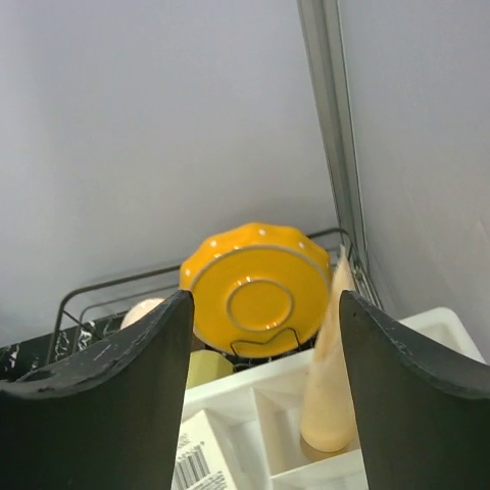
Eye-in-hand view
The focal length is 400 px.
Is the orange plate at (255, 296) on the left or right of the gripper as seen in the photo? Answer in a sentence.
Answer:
Horizontally, the orange plate at (255, 296) is offset from the gripper to the left.
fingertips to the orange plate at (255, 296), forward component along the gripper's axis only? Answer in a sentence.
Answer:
Along the tool axis, the orange plate at (255, 296) sits beyond the tool tip by 17.7 centimeters.
